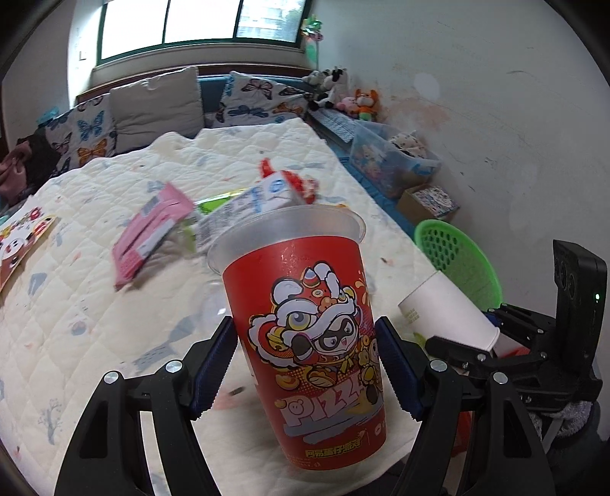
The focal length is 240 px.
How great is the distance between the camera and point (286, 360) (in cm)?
8.4

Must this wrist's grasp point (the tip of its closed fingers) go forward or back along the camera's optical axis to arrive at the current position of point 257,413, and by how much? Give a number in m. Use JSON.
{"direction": "forward", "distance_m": 0.041}

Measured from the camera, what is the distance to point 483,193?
0.808 metres

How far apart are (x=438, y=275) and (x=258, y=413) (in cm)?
19.8

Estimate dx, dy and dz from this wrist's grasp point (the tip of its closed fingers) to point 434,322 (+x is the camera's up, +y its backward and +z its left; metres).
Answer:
(-0.016, -0.033, -0.105)

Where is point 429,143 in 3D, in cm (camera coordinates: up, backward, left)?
(61.2, -99.8, -65.7)

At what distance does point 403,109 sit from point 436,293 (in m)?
1.338

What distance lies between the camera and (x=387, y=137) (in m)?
1.144

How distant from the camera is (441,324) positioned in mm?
158

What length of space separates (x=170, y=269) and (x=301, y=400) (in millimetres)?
232

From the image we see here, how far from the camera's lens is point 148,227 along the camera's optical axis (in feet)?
0.697

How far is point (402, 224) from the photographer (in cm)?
92.6

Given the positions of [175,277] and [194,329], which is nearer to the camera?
[194,329]

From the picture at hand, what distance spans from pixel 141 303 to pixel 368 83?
1691 millimetres

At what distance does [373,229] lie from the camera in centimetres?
36.2

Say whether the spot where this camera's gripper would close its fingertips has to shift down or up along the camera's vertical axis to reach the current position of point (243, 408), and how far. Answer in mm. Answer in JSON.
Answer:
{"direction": "down", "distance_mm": 96}

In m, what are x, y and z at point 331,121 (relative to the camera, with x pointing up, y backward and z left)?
(0.894, -1.330, -0.175)

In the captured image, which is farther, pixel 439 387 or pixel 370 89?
pixel 370 89

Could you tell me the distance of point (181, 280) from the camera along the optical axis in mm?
241

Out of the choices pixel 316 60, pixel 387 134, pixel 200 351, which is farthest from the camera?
pixel 316 60

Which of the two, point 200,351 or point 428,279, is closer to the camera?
point 200,351

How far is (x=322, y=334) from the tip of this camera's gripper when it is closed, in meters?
0.047

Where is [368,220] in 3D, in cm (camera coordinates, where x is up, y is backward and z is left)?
(6.5, -37.7, -10.6)

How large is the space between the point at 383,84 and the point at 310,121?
23.53 inches

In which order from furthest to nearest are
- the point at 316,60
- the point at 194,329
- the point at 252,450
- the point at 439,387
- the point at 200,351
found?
the point at 316,60 > the point at 194,329 > the point at 252,450 > the point at 200,351 > the point at 439,387

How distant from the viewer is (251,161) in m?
0.434

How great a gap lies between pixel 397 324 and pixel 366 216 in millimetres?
194
